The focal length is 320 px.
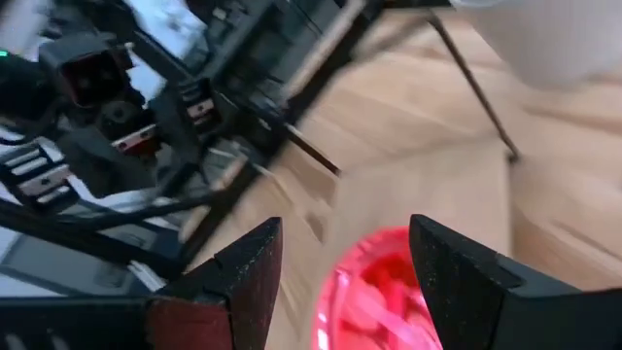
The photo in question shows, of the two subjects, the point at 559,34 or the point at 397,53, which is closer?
the point at 559,34

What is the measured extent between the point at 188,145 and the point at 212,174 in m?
0.644

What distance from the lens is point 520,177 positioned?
0.972 feet

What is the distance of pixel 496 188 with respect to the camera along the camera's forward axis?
0.260 metres

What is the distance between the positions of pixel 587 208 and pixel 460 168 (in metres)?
0.099

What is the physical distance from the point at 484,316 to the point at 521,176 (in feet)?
0.926

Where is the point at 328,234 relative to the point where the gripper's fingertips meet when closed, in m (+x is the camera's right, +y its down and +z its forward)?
(0.004, 0.050, 0.263)

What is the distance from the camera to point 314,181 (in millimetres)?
529

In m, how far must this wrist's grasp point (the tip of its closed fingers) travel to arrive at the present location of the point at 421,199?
0.218

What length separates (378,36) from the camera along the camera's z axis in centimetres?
62.2

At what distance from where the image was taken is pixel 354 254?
305 mm

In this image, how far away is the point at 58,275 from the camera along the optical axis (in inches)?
61.46

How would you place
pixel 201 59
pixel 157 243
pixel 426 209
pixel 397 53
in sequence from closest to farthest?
pixel 426 209, pixel 397 53, pixel 157 243, pixel 201 59

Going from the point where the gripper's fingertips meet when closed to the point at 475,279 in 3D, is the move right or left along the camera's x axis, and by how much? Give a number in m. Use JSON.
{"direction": "right", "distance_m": 0.024}

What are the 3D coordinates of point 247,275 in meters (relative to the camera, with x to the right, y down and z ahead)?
(-0.015, 0.021, 0.068)

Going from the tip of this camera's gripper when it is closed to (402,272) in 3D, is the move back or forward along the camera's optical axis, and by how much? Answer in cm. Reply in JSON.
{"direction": "forward", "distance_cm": 16.4}

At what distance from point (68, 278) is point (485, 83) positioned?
2002 mm

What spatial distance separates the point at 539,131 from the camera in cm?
30.4

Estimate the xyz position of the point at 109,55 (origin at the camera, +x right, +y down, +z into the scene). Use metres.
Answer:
(-0.170, -0.099, 0.256)

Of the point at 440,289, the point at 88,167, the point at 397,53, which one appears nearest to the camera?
the point at 440,289

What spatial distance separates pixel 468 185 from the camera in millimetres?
279

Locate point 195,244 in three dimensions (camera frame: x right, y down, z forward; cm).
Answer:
(-27.1, 15.3, 70.4)

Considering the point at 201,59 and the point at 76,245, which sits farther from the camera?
the point at 201,59

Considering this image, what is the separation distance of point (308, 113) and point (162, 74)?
0.937ft

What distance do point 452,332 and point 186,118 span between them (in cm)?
27.9

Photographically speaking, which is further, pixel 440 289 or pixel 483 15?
pixel 483 15

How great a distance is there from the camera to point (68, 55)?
24.2cm
